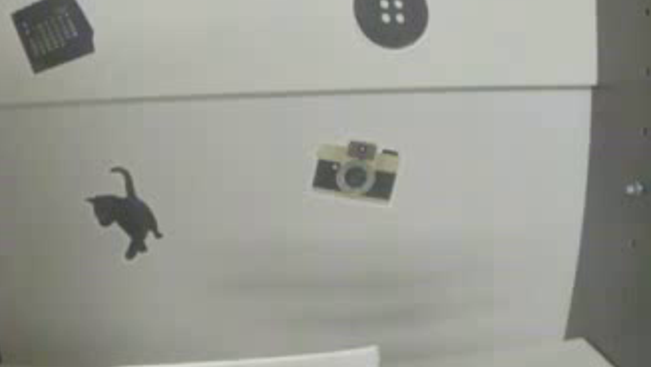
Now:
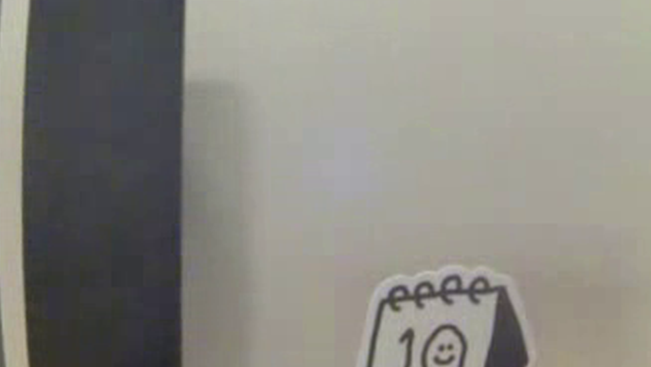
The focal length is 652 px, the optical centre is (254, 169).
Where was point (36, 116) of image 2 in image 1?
moved
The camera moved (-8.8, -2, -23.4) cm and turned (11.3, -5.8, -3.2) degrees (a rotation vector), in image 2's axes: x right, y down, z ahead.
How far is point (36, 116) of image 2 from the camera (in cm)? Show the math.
Same point in image 1: it moved, so can't triangulate
Depth ≈ 11.5 cm
